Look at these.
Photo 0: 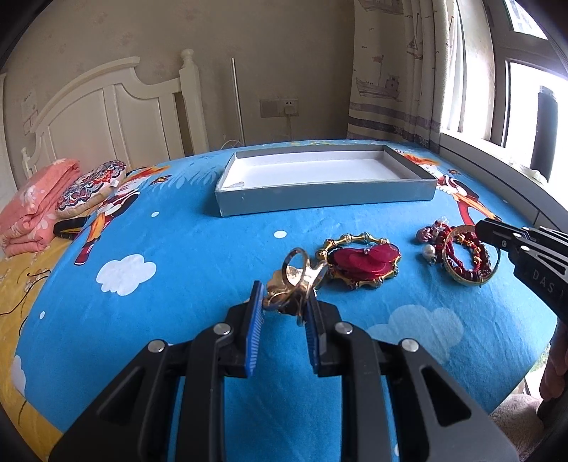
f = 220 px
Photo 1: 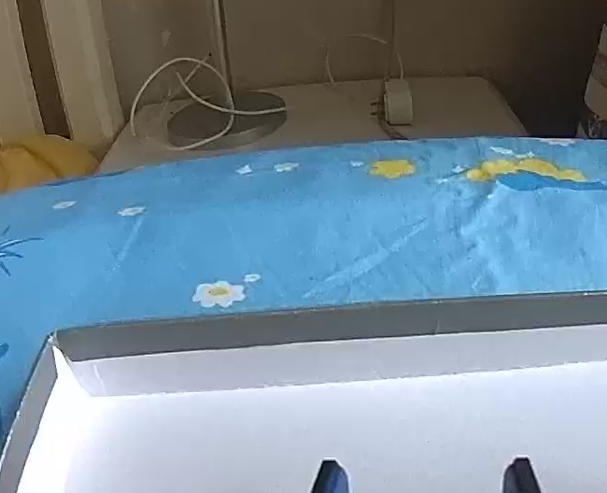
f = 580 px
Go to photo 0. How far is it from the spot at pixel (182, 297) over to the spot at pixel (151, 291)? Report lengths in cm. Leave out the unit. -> 3.6
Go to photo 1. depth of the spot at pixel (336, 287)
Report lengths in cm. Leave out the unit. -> 22.5
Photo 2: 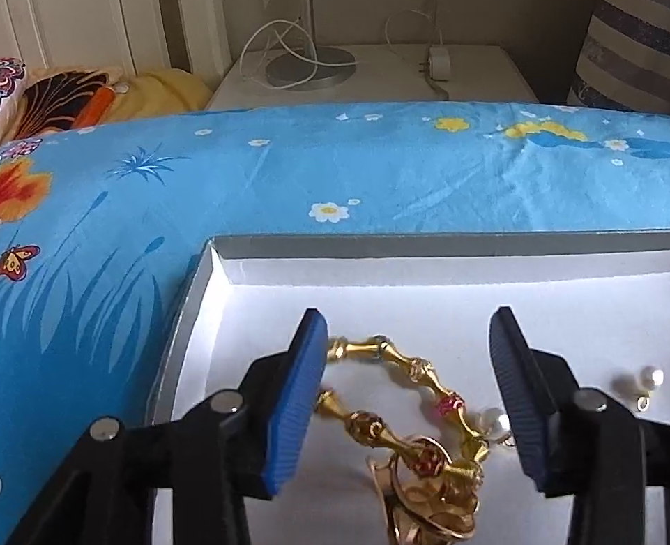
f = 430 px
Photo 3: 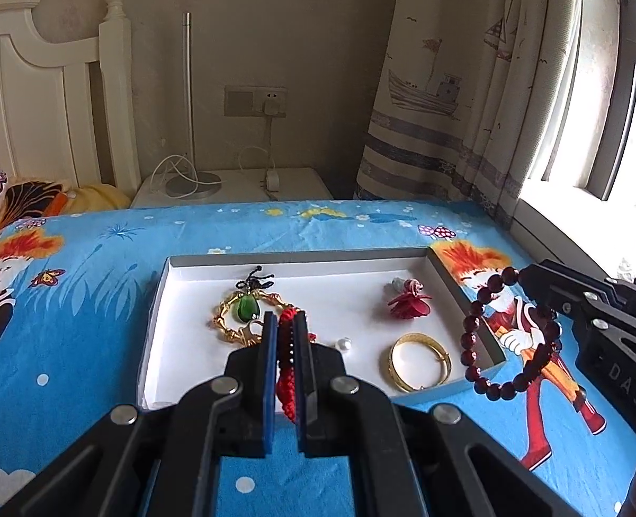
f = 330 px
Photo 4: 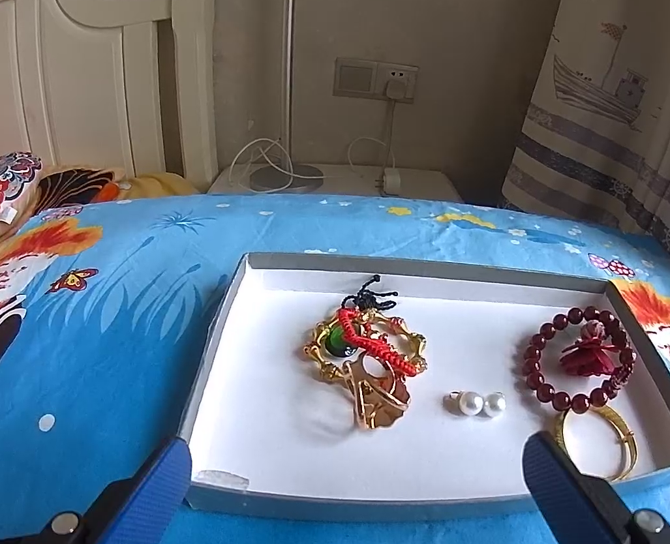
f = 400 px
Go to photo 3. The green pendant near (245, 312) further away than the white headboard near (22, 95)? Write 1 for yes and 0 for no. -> 0
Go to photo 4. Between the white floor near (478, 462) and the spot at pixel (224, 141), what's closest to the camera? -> white floor near (478, 462)
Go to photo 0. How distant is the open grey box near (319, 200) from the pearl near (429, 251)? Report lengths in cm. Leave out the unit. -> 13.3
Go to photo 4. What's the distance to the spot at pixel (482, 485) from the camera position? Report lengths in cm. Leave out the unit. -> 17.1
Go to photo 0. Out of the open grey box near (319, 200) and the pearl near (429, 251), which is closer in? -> pearl
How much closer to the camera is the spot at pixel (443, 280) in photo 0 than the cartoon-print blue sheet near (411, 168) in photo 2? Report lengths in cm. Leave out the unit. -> 9.3
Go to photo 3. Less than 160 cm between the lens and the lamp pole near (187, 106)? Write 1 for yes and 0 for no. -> 1
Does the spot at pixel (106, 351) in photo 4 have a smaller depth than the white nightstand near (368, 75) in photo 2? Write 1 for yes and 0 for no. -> 1
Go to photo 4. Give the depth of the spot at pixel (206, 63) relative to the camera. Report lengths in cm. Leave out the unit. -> 73.1
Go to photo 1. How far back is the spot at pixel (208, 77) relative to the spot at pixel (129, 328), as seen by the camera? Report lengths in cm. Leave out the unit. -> 54.3
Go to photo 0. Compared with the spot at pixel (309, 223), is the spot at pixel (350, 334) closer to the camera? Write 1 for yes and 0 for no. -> 1
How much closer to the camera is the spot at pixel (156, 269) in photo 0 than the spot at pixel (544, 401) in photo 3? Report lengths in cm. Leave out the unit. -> 5.1
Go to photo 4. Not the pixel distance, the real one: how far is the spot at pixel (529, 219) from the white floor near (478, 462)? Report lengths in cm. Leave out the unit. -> 32.0
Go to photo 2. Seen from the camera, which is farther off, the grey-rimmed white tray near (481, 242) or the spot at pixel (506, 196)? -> spot at pixel (506, 196)
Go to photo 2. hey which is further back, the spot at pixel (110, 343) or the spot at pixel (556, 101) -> spot at pixel (556, 101)
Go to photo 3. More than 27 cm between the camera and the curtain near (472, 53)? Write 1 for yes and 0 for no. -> 1
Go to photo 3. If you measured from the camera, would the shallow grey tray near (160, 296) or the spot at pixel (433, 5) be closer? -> shallow grey tray near (160, 296)
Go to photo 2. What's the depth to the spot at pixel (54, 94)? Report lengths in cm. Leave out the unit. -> 59.9
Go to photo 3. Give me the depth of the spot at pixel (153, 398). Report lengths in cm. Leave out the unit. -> 20.1
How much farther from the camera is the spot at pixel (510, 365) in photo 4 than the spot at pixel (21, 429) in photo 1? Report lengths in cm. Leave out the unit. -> 8.8
